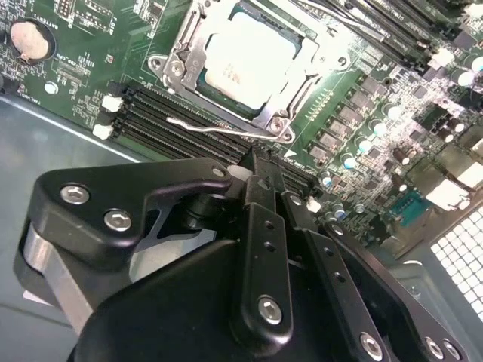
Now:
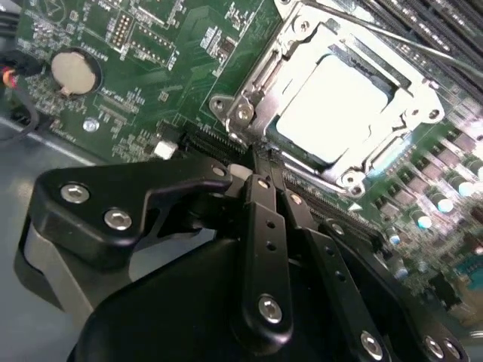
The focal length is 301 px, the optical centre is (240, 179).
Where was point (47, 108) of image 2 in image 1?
[12, 75]
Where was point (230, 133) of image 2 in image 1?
[169, 88]
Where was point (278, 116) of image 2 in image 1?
[205, 69]
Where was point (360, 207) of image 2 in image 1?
[294, 153]
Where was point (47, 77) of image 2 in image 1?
[10, 46]
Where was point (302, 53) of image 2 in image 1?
[215, 11]
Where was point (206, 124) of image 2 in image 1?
[148, 82]
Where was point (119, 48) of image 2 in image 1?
[66, 17]
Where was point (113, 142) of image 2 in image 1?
[72, 102]
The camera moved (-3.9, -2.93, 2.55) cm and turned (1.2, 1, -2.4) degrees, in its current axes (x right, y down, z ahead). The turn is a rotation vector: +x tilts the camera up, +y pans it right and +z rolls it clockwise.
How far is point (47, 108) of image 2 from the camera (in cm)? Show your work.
Match in image 1: (12, 75)
Lens distortion: small
Corrected for the turn = (12, 75) rotated by (-1.2, -1, 2.4) degrees = (10, 71)
Disparity in x = 10 - 47 = -37 px
Pixels from centre = 10 - 240 = -230 px
Depth = (focal length * move right - pixels from centre * move ahead) / disparity = (301 * (-3.9) - (-230) * 2.55) / (-37) = (-1173.9 - (-586.5)) / (-37) = -587.4 / (-37) = 15.9 cm
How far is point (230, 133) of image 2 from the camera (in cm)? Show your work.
Match in image 1: (169, 88)
Lens distortion: small
Corrected for the turn = (169, 88) rotated by (-1.2, -1, 2.4) degrees = (168, 91)
Disparity in x = 168 - 230 = -62 px
Pixels from centre = 168 - 240 = -72 px
Depth = (focal length * move right - pixels from centre * move ahead) / disparity = (301 * (-3.9) - (-72) * 2.55) / (-62) = (-1173.9 - (-183.6)) / (-62) = -990.3 / (-62) = 16.0 cm
